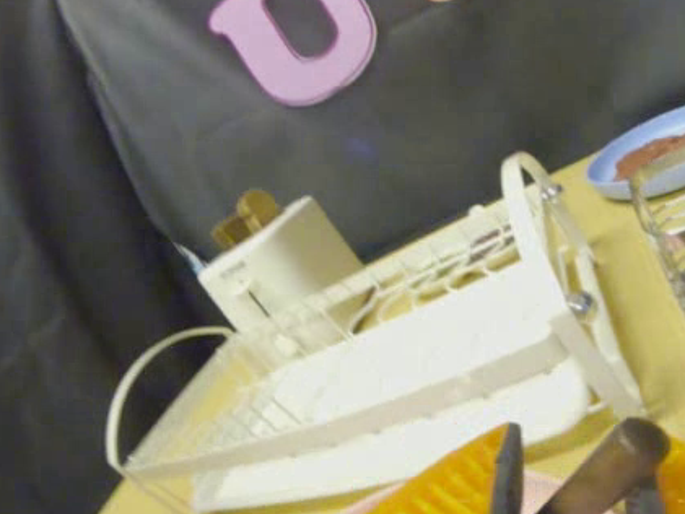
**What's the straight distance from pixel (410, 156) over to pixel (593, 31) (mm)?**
379 mm

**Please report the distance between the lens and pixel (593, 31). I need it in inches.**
26.4 in

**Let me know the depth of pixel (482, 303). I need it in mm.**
472 mm

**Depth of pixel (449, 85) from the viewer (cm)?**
79.8 cm

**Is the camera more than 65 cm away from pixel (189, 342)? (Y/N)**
Y

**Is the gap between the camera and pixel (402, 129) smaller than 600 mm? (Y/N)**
N

